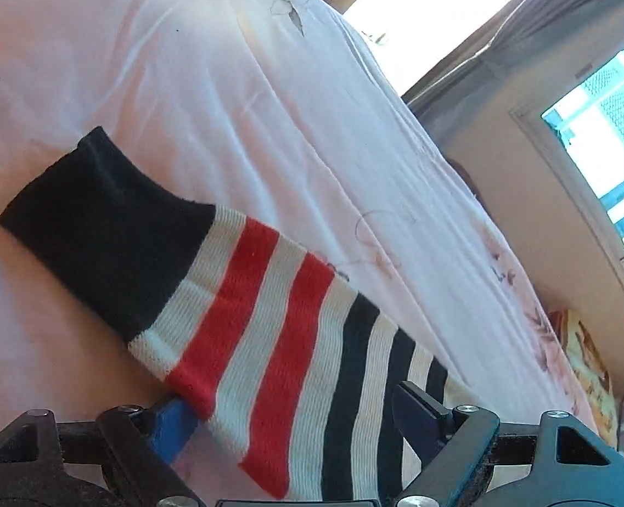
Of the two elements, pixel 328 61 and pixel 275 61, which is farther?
pixel 328 61

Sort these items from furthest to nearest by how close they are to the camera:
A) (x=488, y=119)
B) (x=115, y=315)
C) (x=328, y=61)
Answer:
(x=488, y=119), (x=328, y=61), (x=115, y=315)

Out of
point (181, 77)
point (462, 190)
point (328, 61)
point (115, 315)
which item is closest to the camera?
point (115, 315)

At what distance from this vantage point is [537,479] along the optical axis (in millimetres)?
59

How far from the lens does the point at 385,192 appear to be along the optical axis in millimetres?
291

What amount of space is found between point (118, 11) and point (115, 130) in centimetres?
10.1

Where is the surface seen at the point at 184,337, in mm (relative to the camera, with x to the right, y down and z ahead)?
(-41, 27, 126)

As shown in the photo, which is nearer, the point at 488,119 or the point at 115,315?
the point at 115,315

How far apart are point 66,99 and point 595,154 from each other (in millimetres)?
2200

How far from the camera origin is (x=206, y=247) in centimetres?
14.8

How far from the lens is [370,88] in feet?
1.330

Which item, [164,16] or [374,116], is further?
[374,116]

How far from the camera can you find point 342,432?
5.63 inches

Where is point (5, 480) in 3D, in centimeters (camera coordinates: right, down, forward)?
(-5.6, 4.0, 5.1)

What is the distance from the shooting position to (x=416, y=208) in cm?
31.5

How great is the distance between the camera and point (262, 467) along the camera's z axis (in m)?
0.118

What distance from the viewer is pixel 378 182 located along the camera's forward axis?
0.959ft

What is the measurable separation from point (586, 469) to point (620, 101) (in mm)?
2225

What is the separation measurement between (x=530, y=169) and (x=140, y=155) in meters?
1.895

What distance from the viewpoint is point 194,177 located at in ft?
0.564

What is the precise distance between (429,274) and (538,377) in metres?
0.174

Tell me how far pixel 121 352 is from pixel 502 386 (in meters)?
0.256

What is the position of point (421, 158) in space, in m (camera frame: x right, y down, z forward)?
(0.110, -0.097, 0.398)
